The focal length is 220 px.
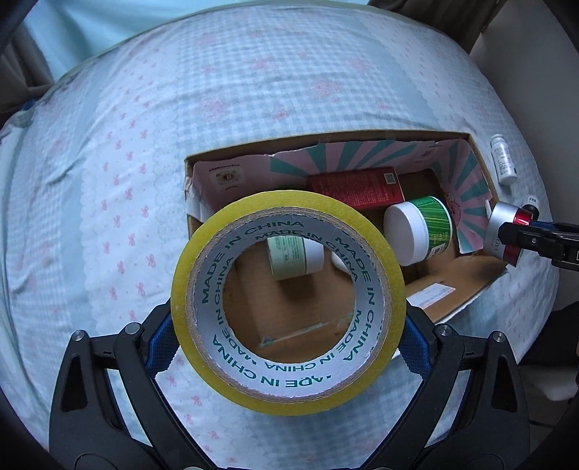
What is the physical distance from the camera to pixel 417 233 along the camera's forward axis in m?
0.184

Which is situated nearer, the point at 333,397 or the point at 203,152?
the point at 333,397

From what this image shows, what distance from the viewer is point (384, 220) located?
238 mm

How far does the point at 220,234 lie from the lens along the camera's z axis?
0.085m

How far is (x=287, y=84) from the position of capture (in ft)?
0.926

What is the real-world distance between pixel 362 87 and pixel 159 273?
0.383 meters

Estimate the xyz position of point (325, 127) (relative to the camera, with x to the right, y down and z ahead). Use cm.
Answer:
(4.6, -12.2, 27.0)

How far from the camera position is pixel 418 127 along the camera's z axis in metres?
0.291

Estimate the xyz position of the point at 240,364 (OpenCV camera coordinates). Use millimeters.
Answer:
(-23, 66, 85)

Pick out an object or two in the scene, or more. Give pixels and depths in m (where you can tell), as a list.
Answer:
- yellow tape roll [376, 231]: 0.086 m
- open cardboard box [481, 159]

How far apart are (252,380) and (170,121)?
31.1 centimetres

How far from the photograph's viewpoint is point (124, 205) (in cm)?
22.3

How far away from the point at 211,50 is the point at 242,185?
0.302 meters

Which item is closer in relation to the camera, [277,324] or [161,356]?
[161,356]

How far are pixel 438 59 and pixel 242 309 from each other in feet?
2.220

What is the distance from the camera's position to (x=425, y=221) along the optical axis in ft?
0.610

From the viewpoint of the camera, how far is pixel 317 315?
0.717 feet
